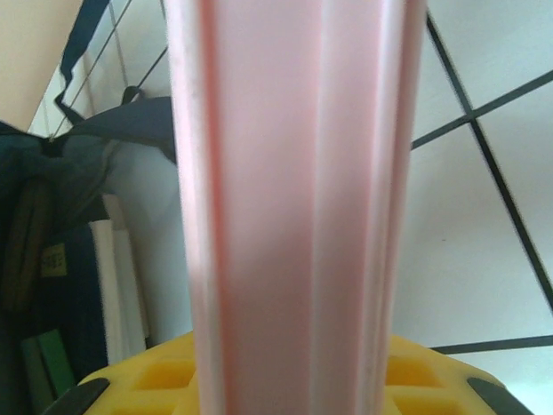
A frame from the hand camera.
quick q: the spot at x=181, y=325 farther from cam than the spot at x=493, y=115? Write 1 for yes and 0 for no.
1
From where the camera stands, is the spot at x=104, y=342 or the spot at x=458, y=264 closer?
spot at x=458, y=264
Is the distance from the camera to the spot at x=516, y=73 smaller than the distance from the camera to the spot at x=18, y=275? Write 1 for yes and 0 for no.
1
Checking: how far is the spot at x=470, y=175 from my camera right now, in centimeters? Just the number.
16.0
